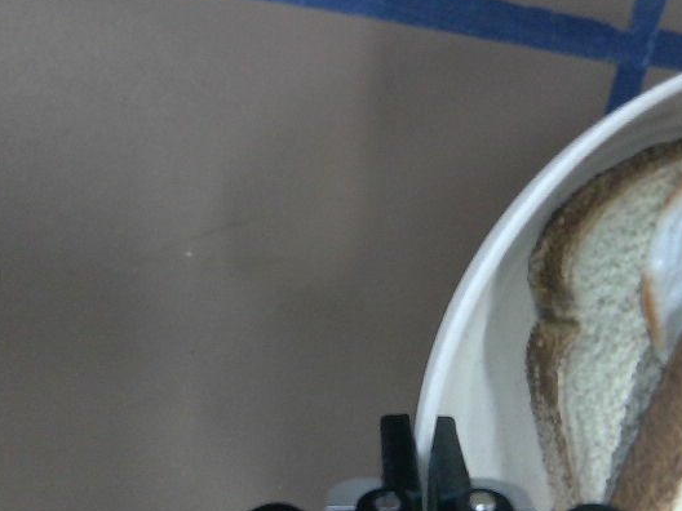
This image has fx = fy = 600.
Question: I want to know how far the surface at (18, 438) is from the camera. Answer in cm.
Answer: ~16.6 centimetres

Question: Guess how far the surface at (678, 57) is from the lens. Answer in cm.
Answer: ~16.6 centimetres

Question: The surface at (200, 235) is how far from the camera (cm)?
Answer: ~15.7 centimetres

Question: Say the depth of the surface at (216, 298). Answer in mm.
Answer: ~163 millimetres

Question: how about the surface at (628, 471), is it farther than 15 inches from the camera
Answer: no

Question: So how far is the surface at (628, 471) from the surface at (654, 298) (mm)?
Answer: ~46 millimetres

